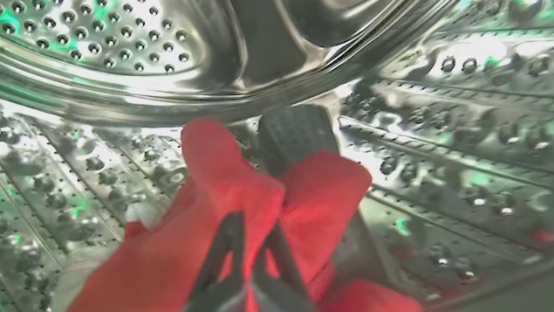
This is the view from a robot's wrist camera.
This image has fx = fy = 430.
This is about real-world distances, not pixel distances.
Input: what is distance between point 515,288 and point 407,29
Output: approximately 25.7 cm
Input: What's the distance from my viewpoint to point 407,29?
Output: approximately 37.4 cm
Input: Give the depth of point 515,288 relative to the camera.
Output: approximately 17.2 cm
